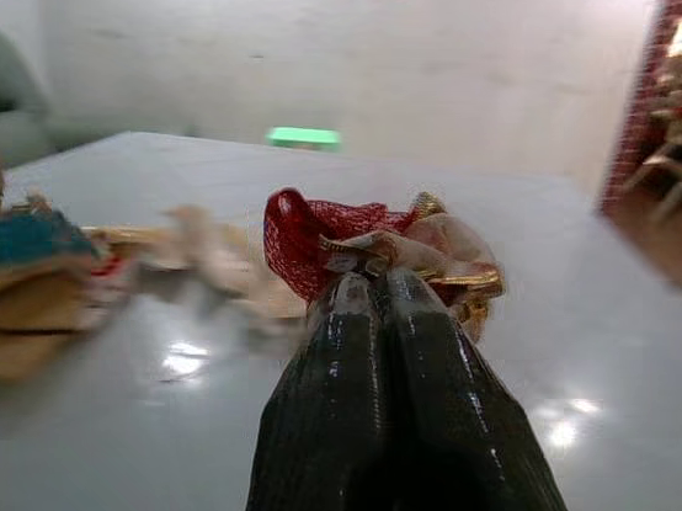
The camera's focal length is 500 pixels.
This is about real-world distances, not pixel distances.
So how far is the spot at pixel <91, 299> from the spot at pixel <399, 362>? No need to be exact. 30cm.
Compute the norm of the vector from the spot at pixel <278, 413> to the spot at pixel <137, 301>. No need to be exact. 31cm.
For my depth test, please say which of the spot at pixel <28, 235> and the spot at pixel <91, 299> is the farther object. The spot at pixel <91, 299>.
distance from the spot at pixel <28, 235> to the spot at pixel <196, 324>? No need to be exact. 12cm.
